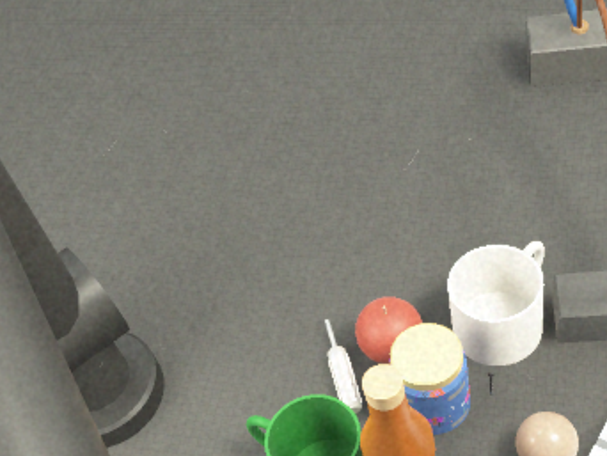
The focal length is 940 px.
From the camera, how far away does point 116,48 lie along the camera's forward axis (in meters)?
1.377

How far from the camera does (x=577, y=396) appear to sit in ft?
2.941

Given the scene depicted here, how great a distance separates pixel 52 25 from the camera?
4.723ft

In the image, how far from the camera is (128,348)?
0.995 meters

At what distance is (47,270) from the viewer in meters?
0.779

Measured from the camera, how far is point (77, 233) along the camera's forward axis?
1165 mm

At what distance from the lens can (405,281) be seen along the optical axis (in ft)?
3.362
